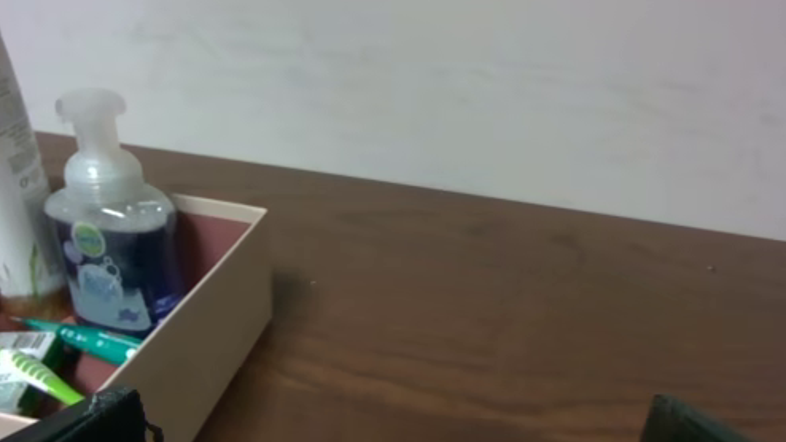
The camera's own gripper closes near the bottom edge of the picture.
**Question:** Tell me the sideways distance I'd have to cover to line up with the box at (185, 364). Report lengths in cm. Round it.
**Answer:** Around 10 cm to the left.

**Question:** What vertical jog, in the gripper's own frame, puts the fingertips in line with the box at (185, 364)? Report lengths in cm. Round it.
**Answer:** It's 9 cm down.

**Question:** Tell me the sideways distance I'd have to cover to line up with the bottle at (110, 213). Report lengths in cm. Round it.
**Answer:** Around 16 cm to the left.

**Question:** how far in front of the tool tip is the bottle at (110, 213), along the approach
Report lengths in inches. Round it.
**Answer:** 8 in or so.

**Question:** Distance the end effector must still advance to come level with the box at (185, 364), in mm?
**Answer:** It's 139 mm.

